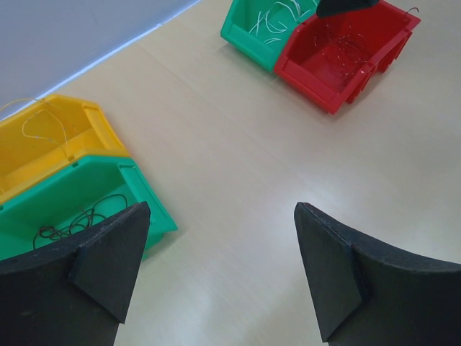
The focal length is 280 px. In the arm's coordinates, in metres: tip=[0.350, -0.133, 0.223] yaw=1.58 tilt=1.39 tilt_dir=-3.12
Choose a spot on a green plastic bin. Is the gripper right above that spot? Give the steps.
Green plastic bin: pixel (53, 203)
Going straight down, the gripper lands at: (242, 275)
Gap right in the picture ≈ -0.222 m
Gap up in the picture ≈ 0.076 m
Picture right, in the arm's axes = (cos(yaw), sin(yaw)) = (cos(1.58), sin(1.58)) = (-0.009, 1.000)
Picture up, in the arm's axes = (-sin(yaw), cos(yaw)) = (-1.000, -0.009)
Move = gap right × picture right + gap up × picture up = -0.222 × (-0.009, 1.000) + 0.076 × (-1.000, -0.009) = (-0.074, -0.223) m
Target = tip + move = (0.350, -0.133) + (-0.074, -0.223) = (0.276, -0.356) m
Length of the move = √((-0.074)² + (-0.223)²) = 0.235 m
Lined up (within 0.02 m)? 0.235 ≥ 0.02, so no
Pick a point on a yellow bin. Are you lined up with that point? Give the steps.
Yellow bin: pixel (60, 130)
Going straight down, the gripper lands at: (242, 275)
Gap right in the picture ≈ -0.257 m
Gap up in the picture ≈ 0.195 m
Picture right, in the arm's axes = (cos(yaw), sin(yaw)) = (cos(1.58), sin(1.58)) = (-0.009, 1.000)
Picture up, in the arm's axes = (-sin(yaw), cos(yaw)) = (-1.000, -0.009)
Move = gap right × picture right + gap up × picture up = -0.257 × (-0.009, 1.000) + 0.195 × (-1.000, -0.009) = (-0.193, -0.259) m
Target = tip + move = (0.350, -0.133) + (-0.193, -0.259) = (0.157, -0.392) m
Length of the move = √((-0.193)² + (-0.259)²) = 0.323 m
Lined up (within 0.02 m)? 0.323 ≥ 0.02, so no
